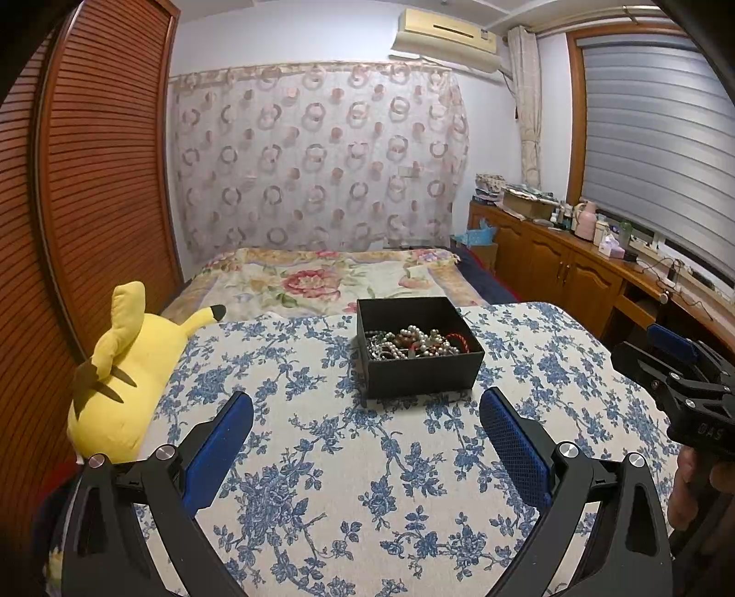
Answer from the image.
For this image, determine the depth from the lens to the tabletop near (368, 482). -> 21.3 centimeters
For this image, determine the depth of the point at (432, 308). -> 38.9 centimeters
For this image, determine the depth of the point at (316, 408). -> 28.4 centimeters
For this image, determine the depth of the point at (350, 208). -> 206.0 centimeters
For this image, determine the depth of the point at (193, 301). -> 93.1 centimeters
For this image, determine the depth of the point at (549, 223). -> 150.6 centimeters
